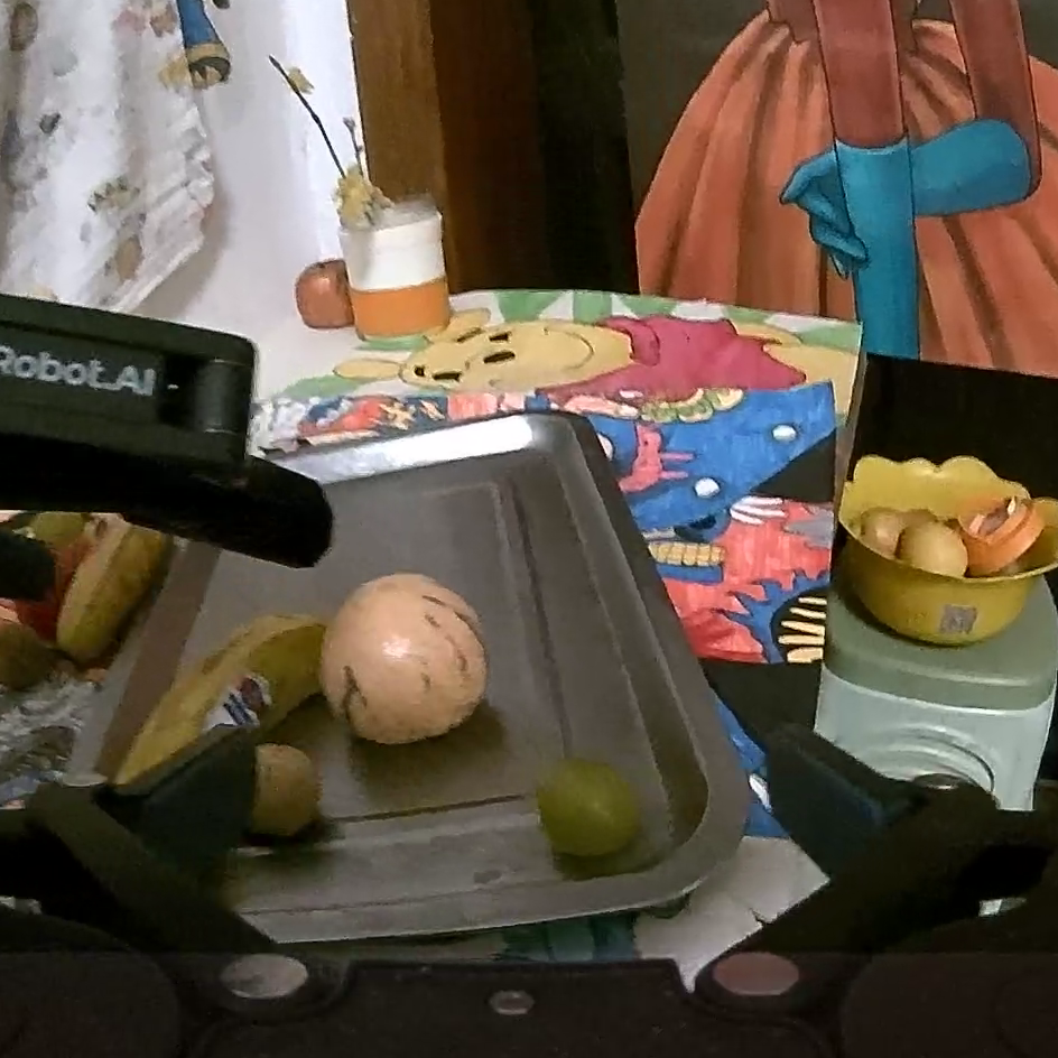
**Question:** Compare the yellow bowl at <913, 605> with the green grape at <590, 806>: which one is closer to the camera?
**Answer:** Should be the green grape.

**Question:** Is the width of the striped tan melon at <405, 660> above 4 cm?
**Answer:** Yep.

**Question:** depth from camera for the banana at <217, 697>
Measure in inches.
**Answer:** Roughly 9 in from the viewpoint.

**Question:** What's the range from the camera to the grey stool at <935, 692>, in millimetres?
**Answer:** About 638 mm from the camera.

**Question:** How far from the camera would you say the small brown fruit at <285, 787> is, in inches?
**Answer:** Maybe 9 in.

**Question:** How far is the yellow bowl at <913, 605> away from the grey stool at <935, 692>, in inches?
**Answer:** Approximately 3 in.

